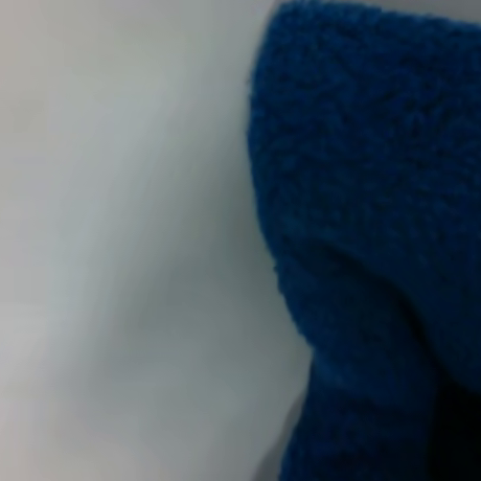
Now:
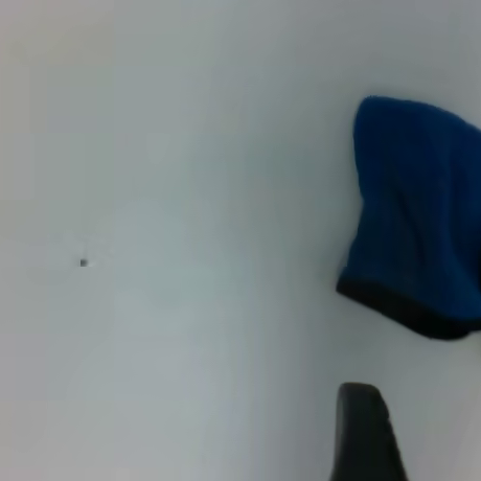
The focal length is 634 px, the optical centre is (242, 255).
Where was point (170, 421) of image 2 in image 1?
out of view
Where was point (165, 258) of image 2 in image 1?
[147, 344]
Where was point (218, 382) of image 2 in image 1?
out of view
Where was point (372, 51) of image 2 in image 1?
out of view
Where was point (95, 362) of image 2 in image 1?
out of view
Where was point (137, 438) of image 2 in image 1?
out of view
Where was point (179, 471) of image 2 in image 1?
out of view
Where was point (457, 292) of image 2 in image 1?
out of view
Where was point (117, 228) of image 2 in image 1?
[32, 240]
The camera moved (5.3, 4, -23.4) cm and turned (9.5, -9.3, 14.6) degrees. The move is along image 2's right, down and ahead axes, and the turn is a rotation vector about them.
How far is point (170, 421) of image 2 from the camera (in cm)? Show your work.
Same point in image 1: out of view, so can't triangulate
Depth ≈ 38.3 cm
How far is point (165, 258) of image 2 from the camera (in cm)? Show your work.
Same point in image 1: (147, 344)
Lens distortion: small
Corrected for the turn = (147, 344) rotated by (-9.5, 9.3, -14.6) degrees = (288, 462)
Parallax in y = 462 - 258 = 204 px
Pixels from centre = 462 - 255 = 207 px
Depth = (focal length × move down - pixels from centre × move ahead) / parallax = (634 × 4 - 207 × (-23.4)) / 204 = (2536 - (-4843.8)) / 204 = 7379.8 / 204 = 36.2 cm
